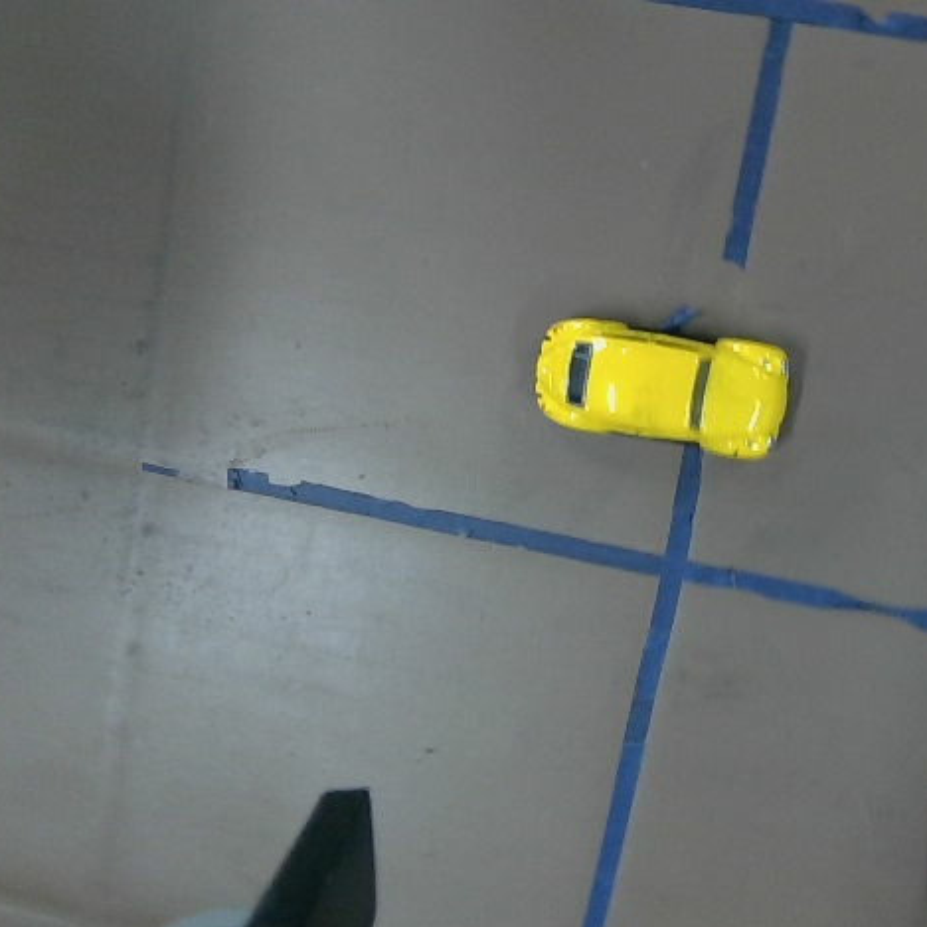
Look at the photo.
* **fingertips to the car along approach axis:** 22.1 cm.
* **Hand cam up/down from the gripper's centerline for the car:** Up.
